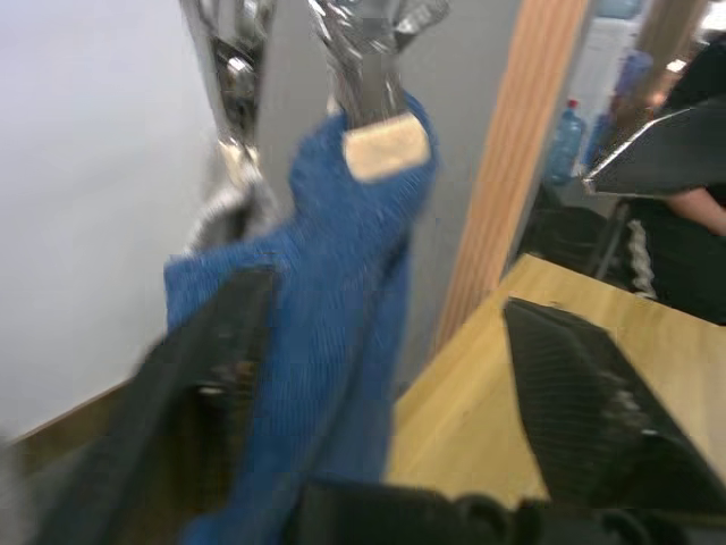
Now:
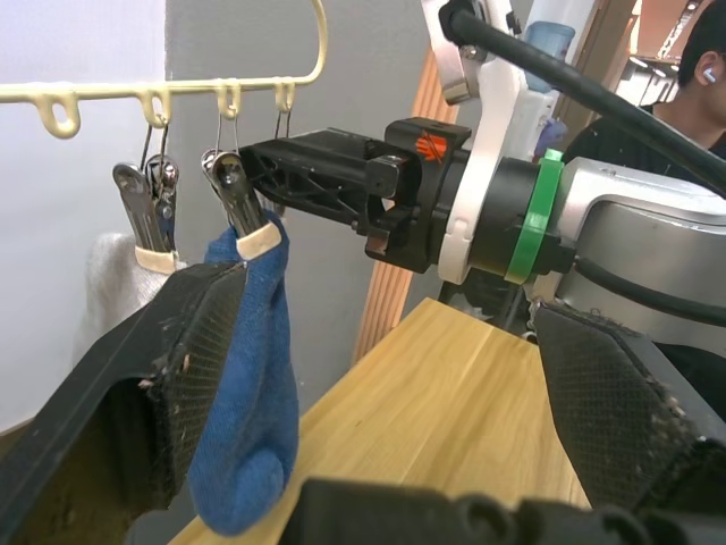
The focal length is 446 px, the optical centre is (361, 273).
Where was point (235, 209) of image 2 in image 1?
moved
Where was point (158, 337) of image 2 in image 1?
on the gripper
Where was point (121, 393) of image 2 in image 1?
on the gripper
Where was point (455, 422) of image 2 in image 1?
hidden
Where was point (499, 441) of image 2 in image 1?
hidden
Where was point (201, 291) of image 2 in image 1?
on the gripper
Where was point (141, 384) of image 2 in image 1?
on the gripper
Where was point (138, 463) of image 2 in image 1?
on the gripper
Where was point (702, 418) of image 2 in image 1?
on the gripper
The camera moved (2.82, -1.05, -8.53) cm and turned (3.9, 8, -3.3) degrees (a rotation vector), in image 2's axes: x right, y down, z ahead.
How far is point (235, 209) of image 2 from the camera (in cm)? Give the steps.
In image 1: it moved, so can't triangulate
Depth ≈ 17.1 cm
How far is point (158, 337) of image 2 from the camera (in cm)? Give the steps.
In image 1: it moves with the camera, so can't triangulate
Depth ≈ 6.7 cm
